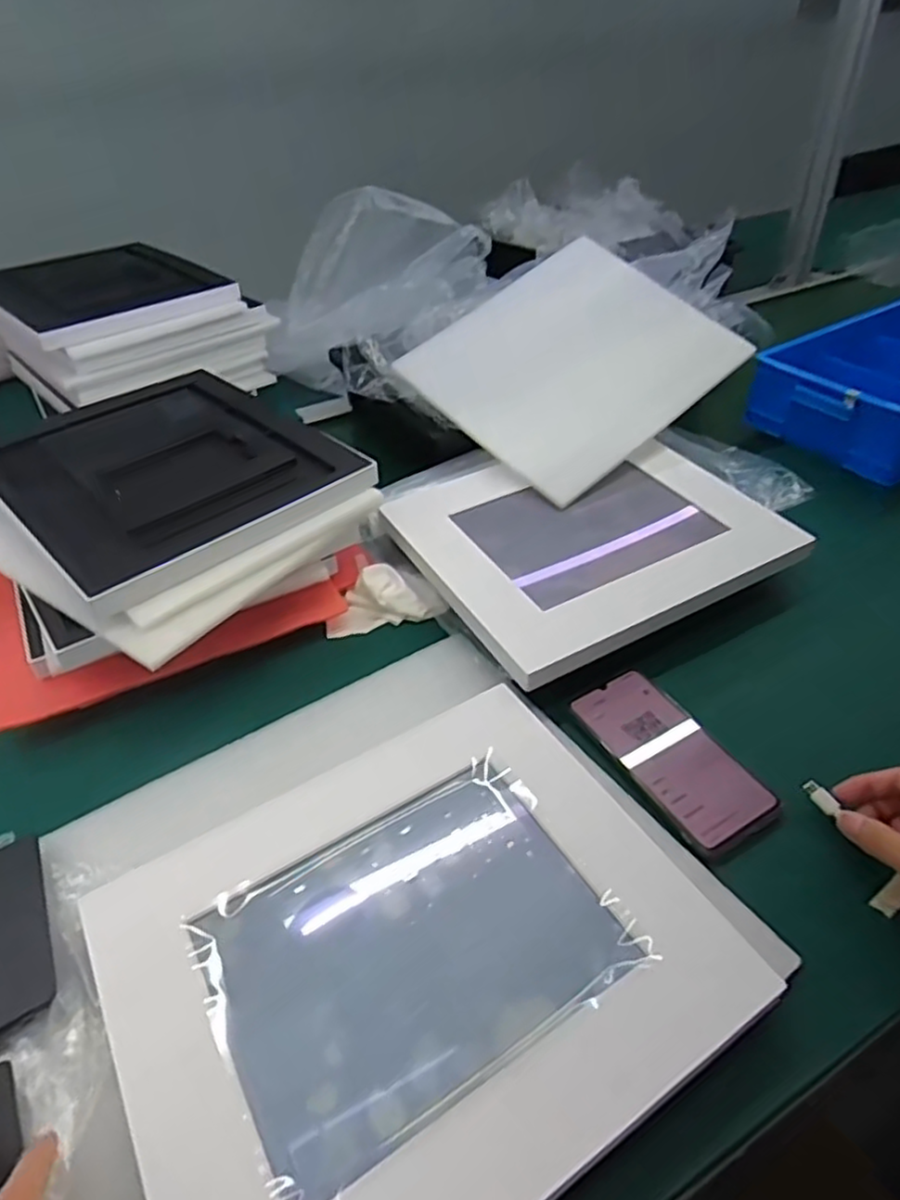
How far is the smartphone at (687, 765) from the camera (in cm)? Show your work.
Opposite edges: (608, 682), (748, 836)
True span parallel to the image plane ≈ 14.7 cm
Span in pixels = sqrt((748 - 608)^2 + (836 - 682)^2) = 208 px
Focal length ≈ 710 px
Distance = focal length * true span / span in pixels = 710 * 14.7 / 208 = 50.2 cm
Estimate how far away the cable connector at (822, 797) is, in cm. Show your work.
Opposite edges: (805, 782), (839, 815)
True span parallel to the image plane ≈ 3.0 cm
Span in pixels = sqrt((839 - 805)^2 + (815 - 782)^2) = 47 px
Distance = focal length * true span / span in pixels = 710 * 3.0 / 47 = 45.3 cm
